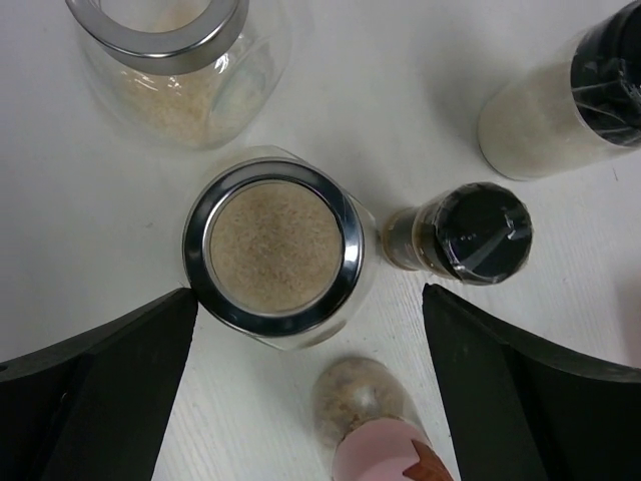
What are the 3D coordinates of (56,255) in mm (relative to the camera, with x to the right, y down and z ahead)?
(-162, 7, 239)

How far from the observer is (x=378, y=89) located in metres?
0.257

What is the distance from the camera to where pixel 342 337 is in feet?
0.827

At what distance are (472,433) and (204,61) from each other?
6.29 inches

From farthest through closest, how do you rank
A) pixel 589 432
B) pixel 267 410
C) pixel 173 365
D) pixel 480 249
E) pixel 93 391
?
pixel 267 410, pixel 480 249, pixel 173 365, pixel 93 391, pixel 589 432

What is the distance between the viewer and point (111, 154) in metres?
0.243

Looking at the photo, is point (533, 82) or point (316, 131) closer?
point (533, 82)

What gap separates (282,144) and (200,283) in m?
0.134

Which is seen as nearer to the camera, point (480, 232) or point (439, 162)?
point (480, 232)

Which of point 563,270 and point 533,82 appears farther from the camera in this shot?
point 563,270

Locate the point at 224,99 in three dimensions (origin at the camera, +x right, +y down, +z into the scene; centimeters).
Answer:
(-5.1, -7.5, 20.6)

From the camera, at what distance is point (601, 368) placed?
0.072 meters

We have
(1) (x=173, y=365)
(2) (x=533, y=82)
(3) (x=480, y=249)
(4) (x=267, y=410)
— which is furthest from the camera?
(4) (x=267, y=410)

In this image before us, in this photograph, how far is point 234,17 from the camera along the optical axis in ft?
0.493

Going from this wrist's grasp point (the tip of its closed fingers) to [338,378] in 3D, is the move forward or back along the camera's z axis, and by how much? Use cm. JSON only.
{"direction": "forward", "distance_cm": 9.6}

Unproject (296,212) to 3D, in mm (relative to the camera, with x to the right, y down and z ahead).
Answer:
(-10, -11, 148)

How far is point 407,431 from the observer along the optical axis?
168mm

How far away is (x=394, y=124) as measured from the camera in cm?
25.7

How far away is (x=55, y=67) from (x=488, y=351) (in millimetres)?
285

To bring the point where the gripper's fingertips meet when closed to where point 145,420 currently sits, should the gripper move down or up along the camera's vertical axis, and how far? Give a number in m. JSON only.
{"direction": "down", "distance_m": 0.029}

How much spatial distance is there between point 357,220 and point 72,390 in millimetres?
103

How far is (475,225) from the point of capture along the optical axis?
0.153 m

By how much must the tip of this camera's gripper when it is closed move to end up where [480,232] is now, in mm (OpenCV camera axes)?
(66, -23, 4)

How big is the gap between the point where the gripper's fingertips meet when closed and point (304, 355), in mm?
113

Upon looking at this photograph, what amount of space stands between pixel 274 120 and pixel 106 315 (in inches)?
6.27

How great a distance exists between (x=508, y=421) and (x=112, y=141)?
9.99 inches

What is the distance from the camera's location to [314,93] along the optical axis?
0.254 m
